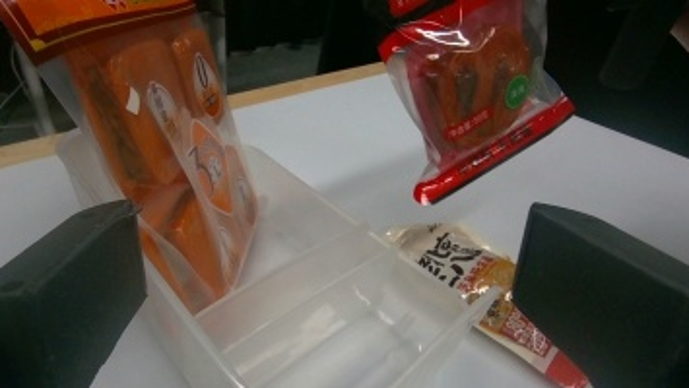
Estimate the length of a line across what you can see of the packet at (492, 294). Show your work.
True size ≈ 15.4 cm
Edges: (422, 225), (586, 385)
Size in the image = √((586 − 422)² + (385 − 225)²) = 229 px
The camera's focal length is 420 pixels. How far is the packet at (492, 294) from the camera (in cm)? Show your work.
Distance from the camera = focal length × true size ÷ size in the image = 420 × 15.4 ÷ 229 = 28.2 cm
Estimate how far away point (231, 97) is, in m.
0.564
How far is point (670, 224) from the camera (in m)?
0.409
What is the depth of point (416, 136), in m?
0.496
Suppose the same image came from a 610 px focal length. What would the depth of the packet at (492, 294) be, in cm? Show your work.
Distance from the camera = focal length × true size ÷ size in the image = 610 × 15.4 ÷ 229 = 41.0 cm
